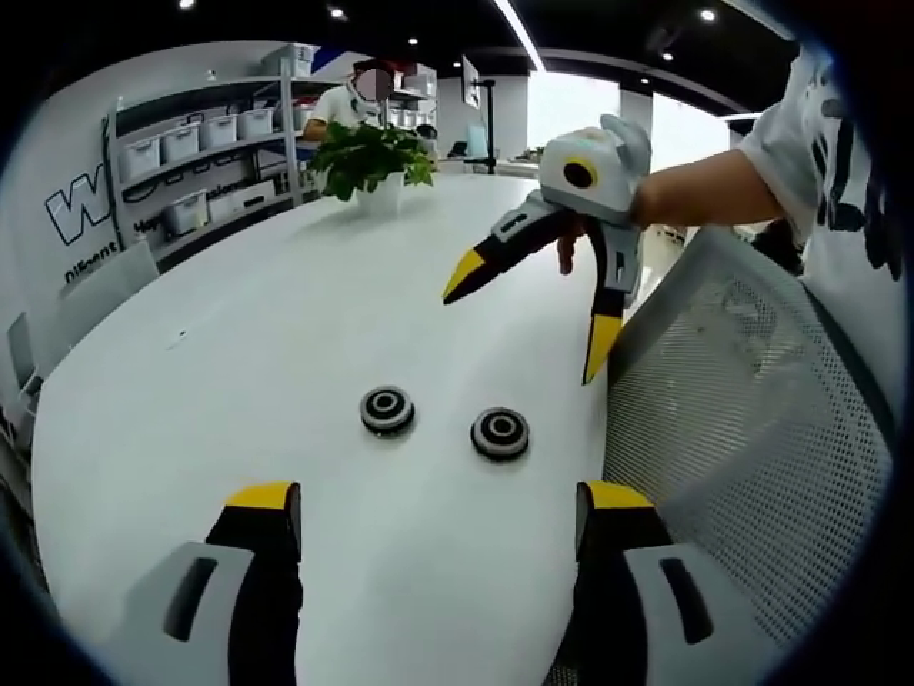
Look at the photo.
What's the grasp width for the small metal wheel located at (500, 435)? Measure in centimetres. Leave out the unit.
4.2
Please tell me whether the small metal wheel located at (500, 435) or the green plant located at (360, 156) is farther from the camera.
green plant
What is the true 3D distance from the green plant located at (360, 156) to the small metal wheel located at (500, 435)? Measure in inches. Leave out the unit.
30.7
